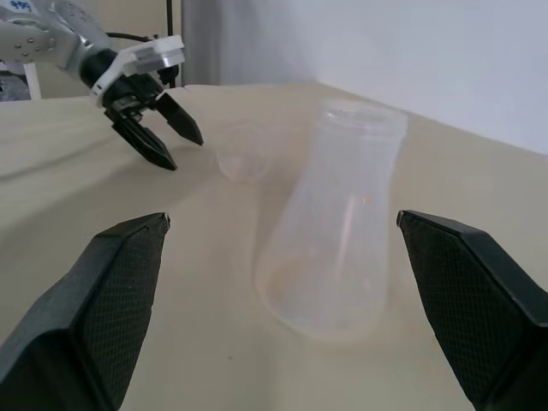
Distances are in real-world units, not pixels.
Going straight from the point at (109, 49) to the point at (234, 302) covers two hundred eighty-one millimetres.
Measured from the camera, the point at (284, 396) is one hundred sixty-five millimetres away.
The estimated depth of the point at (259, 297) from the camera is two hundred sixteen millimetres.
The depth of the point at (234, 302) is two hundred eleven millimetres.
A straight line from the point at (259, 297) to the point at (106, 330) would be one hundred fifty-nine millimetres long.
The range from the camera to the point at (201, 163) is three hundred seventy-two millimetres.
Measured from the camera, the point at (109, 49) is three hundred thirty-one millimetres away.
